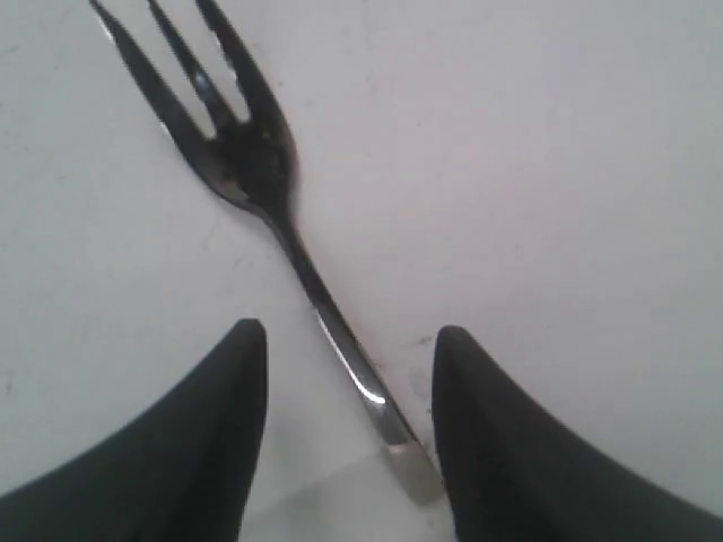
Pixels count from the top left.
[INFO] distant one of the fork at (254, 157), the point at (720, 365): the point at (720, 365)
[INFO] distant one of the point at (532, 260), the point at (646, 457): the point at (646, 457)
[INFO] distant one of the point at (151, 367), the point at (437, 390): the point at (151, 367)
[INFO] distance camera to the point at (333, 332): 14.1 cm
[INFO] depth to the point at (312, 335): 14.3 cm
[INFO] d(the fork at (254, 157), the point at (720, 365)): 15.1 cm
